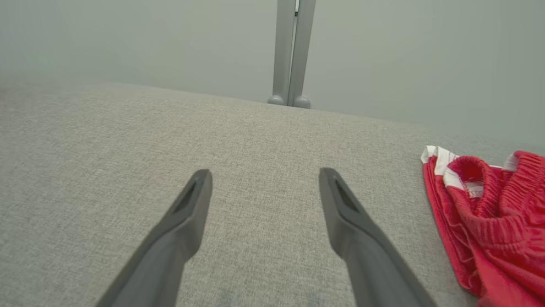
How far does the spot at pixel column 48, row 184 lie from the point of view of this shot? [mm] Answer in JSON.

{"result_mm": 196}

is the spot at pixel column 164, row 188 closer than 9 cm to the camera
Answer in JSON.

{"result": false}

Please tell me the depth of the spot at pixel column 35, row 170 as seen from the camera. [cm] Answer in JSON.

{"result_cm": 20.8}

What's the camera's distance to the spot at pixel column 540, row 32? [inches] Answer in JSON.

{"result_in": 19.1}

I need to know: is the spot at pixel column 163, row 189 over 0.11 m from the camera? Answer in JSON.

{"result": true}

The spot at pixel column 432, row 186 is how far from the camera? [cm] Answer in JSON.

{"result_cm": 21.5}

